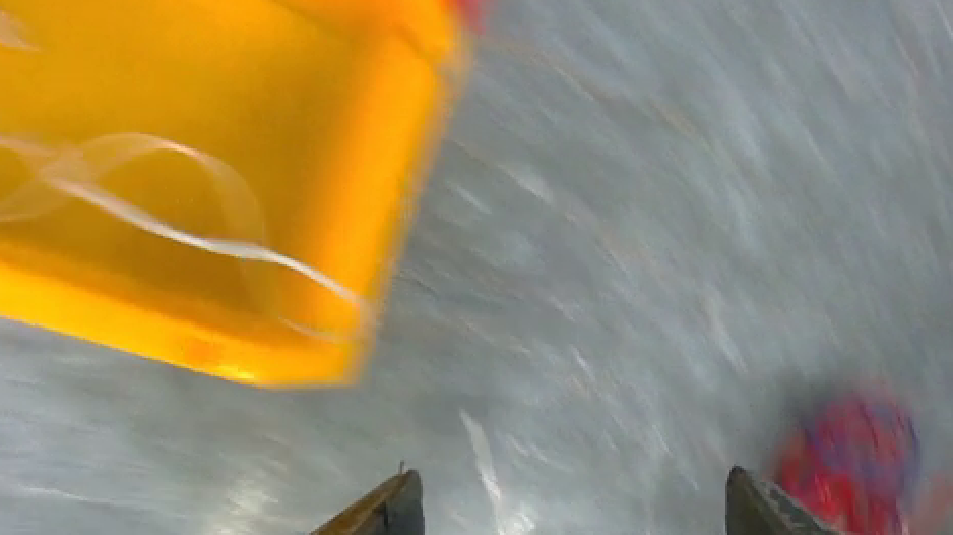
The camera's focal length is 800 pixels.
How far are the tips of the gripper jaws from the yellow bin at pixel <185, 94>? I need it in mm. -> 185
